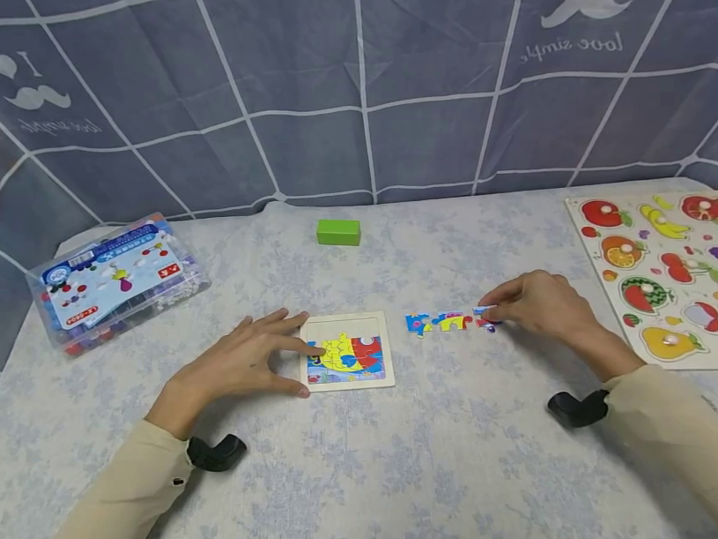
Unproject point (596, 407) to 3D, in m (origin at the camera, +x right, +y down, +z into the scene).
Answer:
(0.215, 0.140, 0.393)

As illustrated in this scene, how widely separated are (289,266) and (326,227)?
8.3 cm

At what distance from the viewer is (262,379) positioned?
0.43 metres

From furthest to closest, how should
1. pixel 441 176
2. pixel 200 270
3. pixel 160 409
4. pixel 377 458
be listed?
pixel 441 176, pixel 200 270, pixel 377 458, pixel 160 409

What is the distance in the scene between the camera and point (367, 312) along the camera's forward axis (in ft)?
1.77

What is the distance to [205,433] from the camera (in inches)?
17.39

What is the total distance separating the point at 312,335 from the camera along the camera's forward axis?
52.0 cm

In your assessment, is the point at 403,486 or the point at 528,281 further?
the point at 528,281

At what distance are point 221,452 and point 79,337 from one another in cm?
26.1

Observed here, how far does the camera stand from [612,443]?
432 millimetres

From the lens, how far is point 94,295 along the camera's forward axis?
0.52 metres

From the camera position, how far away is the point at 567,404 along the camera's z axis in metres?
0.42

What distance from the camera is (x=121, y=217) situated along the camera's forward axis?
0.68 meters

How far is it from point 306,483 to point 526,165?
1.832ft

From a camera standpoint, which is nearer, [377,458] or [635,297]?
[377,458]

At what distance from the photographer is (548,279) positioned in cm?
45.9

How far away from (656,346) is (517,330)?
0.473 feet

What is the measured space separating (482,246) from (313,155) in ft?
0.92

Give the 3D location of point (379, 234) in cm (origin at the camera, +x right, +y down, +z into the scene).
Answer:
(2.9, -5.7, 62.3)

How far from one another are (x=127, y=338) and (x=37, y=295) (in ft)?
0.48

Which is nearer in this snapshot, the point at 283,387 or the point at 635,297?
the point at 283,387

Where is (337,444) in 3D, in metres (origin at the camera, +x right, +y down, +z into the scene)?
(-0.023, 0.208, 0.438)

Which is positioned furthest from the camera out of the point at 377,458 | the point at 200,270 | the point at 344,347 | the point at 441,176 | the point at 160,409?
the point at 441,176
